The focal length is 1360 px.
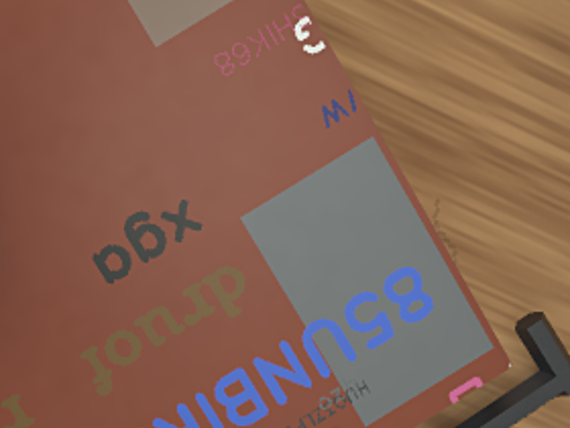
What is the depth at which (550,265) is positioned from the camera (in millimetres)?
266

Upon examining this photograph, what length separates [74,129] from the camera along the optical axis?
0.216 metres

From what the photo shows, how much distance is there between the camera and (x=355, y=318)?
230mm

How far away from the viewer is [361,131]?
22.5 cm

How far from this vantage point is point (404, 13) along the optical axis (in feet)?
0.827
